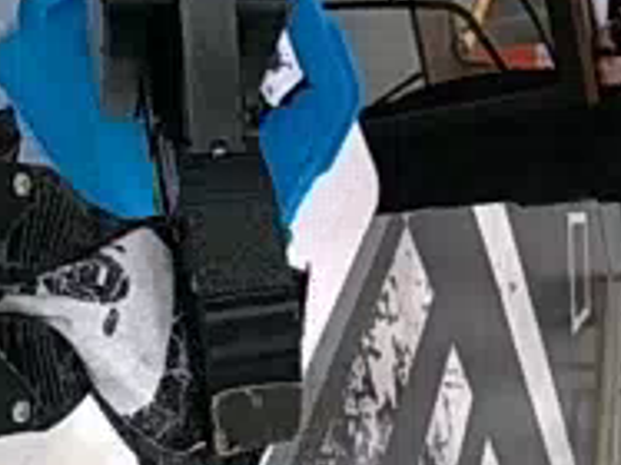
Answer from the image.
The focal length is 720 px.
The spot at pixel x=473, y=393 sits 365 cm from the camera.
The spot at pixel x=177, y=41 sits 21 cm from the camera.
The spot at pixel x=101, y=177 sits 41 cm from the camera.
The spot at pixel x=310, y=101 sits 67 cm from the camera.
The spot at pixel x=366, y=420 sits 253 cm from the camera.
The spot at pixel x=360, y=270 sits 261 cm from the camera.
